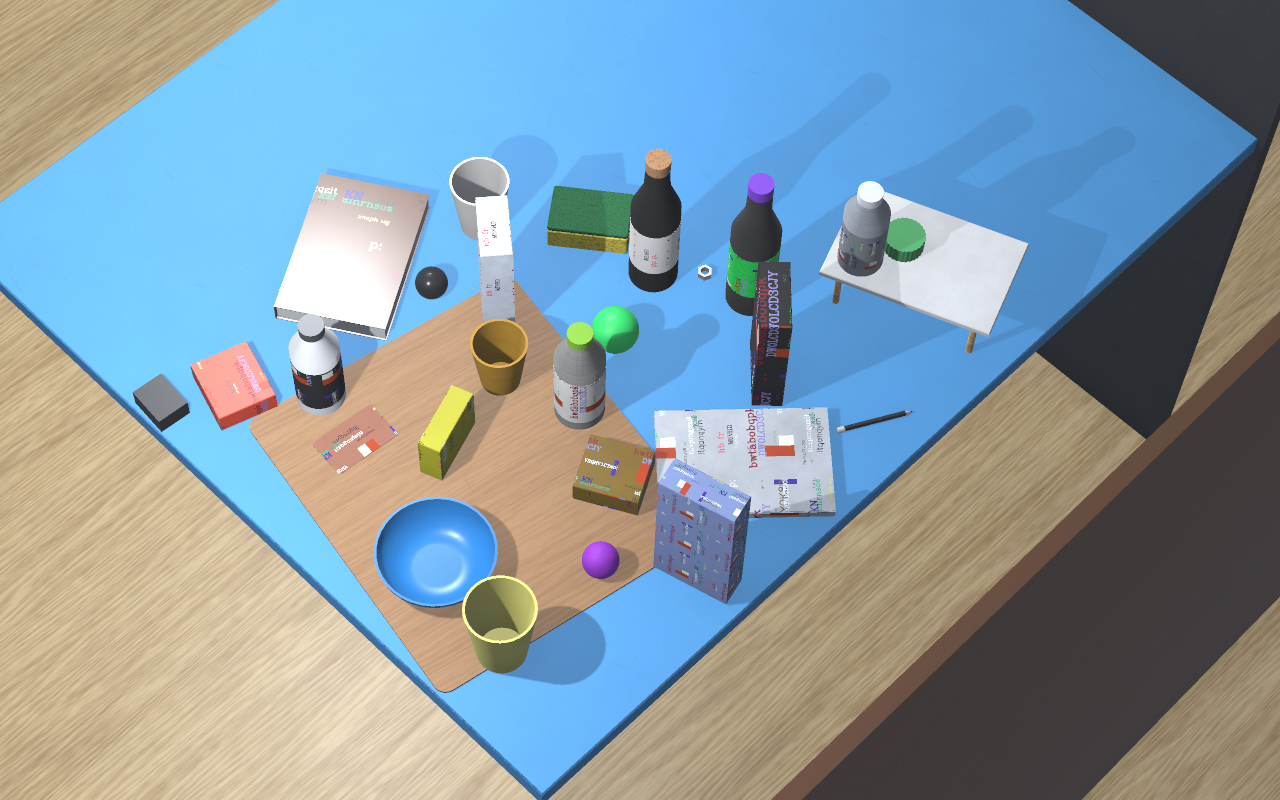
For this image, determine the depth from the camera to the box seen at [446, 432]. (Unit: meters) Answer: That's 3.11 m.
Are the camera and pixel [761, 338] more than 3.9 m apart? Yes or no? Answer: No
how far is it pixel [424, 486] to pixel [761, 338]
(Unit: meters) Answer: 0.43 m
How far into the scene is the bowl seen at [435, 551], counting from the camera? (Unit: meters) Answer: 3.10 m.
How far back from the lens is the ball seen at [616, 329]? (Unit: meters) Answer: The ball seen at [616, 329] sits about 3.21 m away.
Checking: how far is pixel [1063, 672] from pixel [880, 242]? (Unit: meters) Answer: 0.54 m
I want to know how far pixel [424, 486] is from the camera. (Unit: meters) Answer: I'd estimate 3.15 m.
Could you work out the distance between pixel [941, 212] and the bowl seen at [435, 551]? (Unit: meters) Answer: approx 0.74 m
